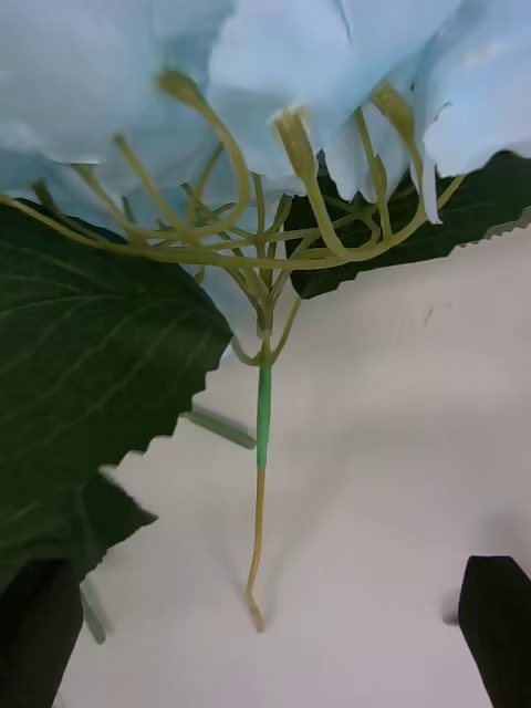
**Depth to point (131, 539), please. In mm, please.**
approx. 232 mm

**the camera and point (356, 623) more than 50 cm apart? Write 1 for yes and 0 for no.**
0

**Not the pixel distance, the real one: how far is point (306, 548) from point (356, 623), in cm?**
approx. 6.7 cm

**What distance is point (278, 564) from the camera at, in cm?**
approx. 23.2 cm

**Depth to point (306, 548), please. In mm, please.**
approx. 225 mm

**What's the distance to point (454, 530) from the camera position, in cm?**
approx. 21.3 cm

